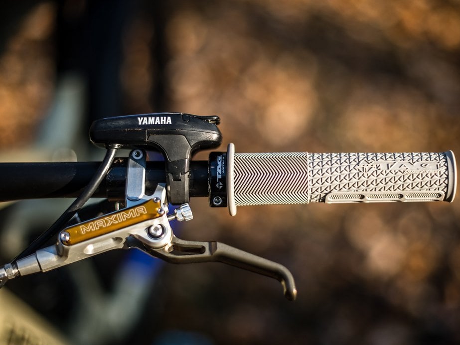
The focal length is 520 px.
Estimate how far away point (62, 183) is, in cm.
31.4
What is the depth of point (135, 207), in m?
0.29
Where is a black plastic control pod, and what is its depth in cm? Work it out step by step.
Location: (164, 140)
Endpoints: (91, 125), (220, 145)
Apparent size = √((220 − 91)² + (145 − 125)²) = 131 px
True size ≈ 7.6 cm
Depth = focal length × true size / apparent size = 520 × 7.6 / 131 = 30.2 cm
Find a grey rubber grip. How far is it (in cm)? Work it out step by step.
Location: (342, 178)
Endpoints: (233, 179), (455, 176)
Apparent size = √((455 − 233)² + (179 − 176)²) = 222 px
True size ≈ 13.1 cm
Depth = focal length × true size / apparent size = 520 × 13.1 / 222 = 30.7 cm
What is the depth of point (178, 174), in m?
0.31
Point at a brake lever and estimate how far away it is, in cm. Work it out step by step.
Location: (226, 257)
Endpoints: (137, 246), (293, 277)
Apparent size = √((293 − 137)² + (277 − 246)²) = 159 px
True size ≈ 9.2 cm
Depth = focal length × true size / apparent size = 520 × 9.2 / 159 = 30.1 cm
